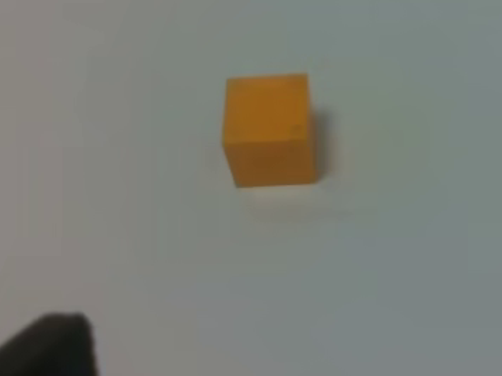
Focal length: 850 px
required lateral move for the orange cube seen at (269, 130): left
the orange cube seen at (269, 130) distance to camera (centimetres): 37.7
